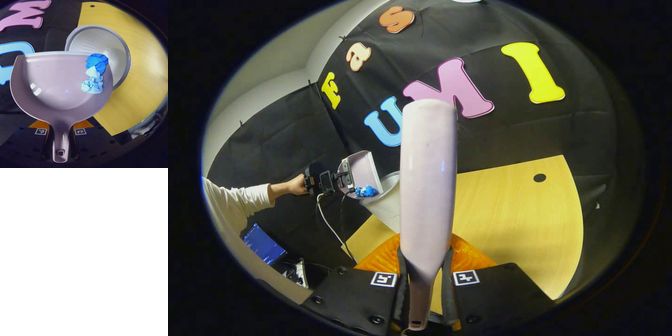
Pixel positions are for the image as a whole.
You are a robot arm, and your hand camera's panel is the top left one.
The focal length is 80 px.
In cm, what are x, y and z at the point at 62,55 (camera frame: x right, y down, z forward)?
(-4.3, -7.1, 14.5)

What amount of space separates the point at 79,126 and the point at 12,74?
0.157 metres

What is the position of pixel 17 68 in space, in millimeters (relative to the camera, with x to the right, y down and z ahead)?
(-132, -40, 104)

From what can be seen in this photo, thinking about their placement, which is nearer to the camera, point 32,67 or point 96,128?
point 96,128

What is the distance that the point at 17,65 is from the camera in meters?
0.103

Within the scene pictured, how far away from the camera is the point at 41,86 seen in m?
0.132

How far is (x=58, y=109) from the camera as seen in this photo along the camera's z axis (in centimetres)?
13.1

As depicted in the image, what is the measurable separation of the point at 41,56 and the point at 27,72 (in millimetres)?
50

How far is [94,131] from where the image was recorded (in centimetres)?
7.4

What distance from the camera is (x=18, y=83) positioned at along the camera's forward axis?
0.102 meters

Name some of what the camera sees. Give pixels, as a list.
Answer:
- round white plastic bin (123, 67)

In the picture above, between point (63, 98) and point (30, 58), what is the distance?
12.4 cm

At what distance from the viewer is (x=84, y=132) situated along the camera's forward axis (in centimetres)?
7.3

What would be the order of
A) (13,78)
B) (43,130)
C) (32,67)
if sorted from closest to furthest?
(43,130)
(13,78)
(32,67)

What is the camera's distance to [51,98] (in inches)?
5.26

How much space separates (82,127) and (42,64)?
0.149 metres

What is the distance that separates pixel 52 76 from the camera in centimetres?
14.0

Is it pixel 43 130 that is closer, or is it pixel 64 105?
pixel 43 130
